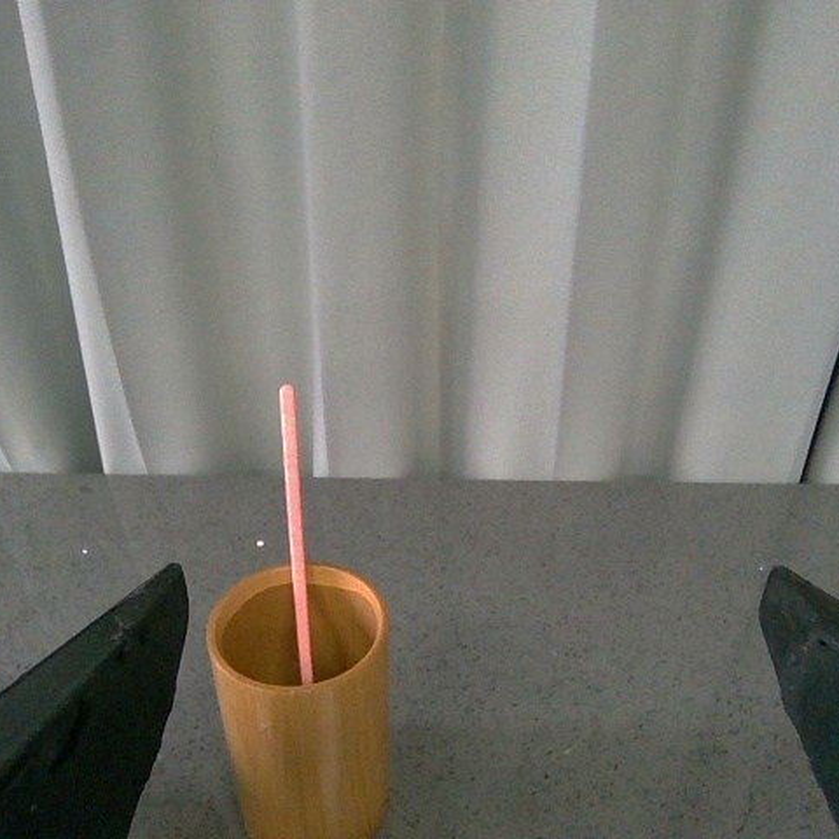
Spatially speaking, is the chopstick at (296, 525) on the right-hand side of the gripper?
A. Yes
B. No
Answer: B.
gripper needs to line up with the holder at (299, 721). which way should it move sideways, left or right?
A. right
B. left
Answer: B.
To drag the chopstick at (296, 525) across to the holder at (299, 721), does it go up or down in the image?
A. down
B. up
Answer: A.
